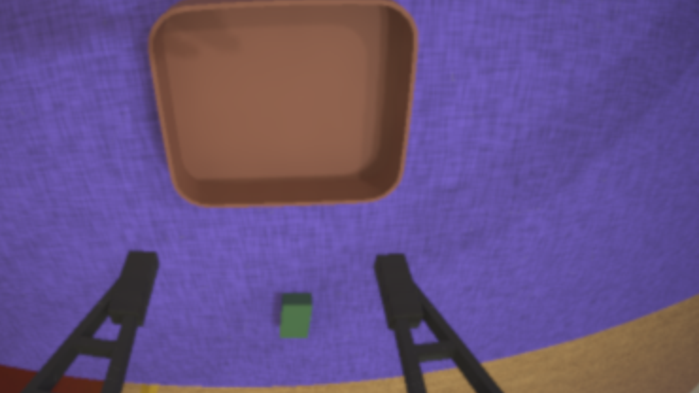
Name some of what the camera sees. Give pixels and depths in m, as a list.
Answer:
- tray [284,97]: 0.245 m
- block [295,314]: 0.350 m

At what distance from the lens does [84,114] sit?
230mm

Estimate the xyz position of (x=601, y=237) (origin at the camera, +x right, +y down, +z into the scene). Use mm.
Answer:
(255, 46, 382)

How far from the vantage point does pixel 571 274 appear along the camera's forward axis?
0.409 meters

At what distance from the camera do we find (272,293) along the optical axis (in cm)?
35.2

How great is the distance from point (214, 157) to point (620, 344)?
2603mm

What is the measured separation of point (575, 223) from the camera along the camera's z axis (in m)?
0.361

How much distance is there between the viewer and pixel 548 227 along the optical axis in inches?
14.03

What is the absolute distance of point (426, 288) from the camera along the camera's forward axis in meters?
0.375

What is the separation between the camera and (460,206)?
32.2cm

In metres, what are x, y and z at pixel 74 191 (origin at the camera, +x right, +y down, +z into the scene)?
(-0.197, 0.000, 0.264)

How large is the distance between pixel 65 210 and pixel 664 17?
1.591 feet

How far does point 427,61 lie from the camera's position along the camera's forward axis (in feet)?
0.814
